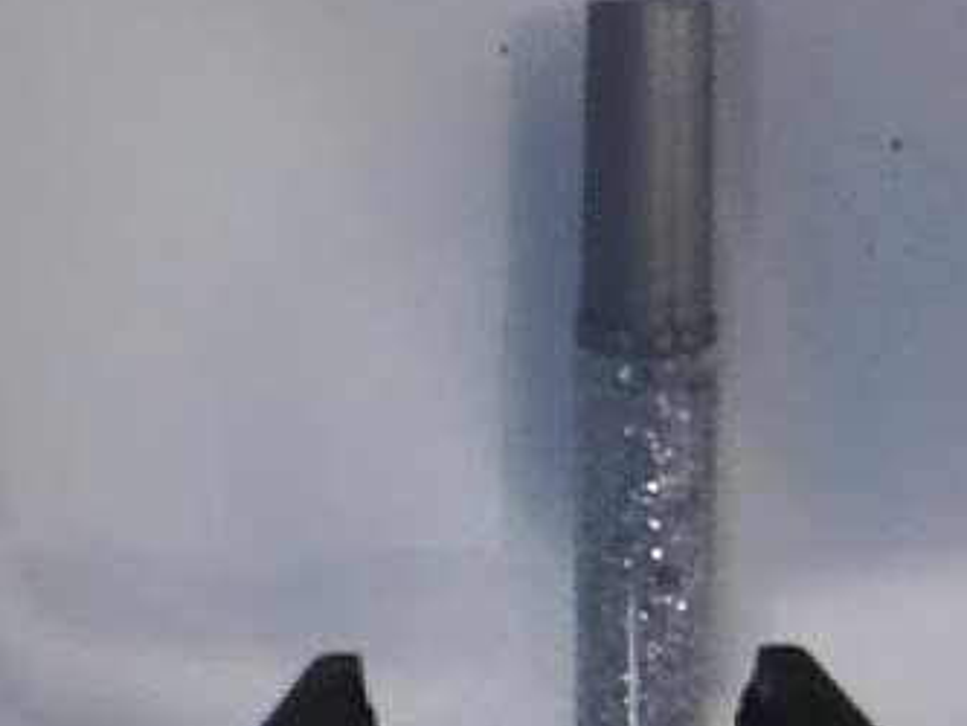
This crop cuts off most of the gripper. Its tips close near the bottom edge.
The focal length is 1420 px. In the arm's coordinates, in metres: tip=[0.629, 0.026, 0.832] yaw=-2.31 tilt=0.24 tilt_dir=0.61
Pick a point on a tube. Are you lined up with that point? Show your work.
Tube: pixel (640, 625)
Going straight down, the gripper lands at: (592, 573)
Error right in the picture ≈ 0.005 m
Error up in the picture ≈ -0.005 m
Picture right, in the arm's axes = (cos(yaw), sin(yaw)) = (cos(-2.31), sin(-2.31)) = (-0.674, -0.739)
Picture up, in the arm's axes = (-sin(yaw), cos(yaw)) = (0.739, -0.674)
Move = error right · picture right + error up · picture up = 0.005 · (-0.674, -0.739) + (-0.005) · (0.739, -0.674) = (-0.007, 0.000) m
Goal = tip + move = (0.629, 0.026) + (-0.007, 0.000) = (0.622, 0.026) m
Distance to move = √((-0.007)² + 0.000²) = 0.007 m
Lined up (within 0.02 m)? 0.007 < 0.02, so yes
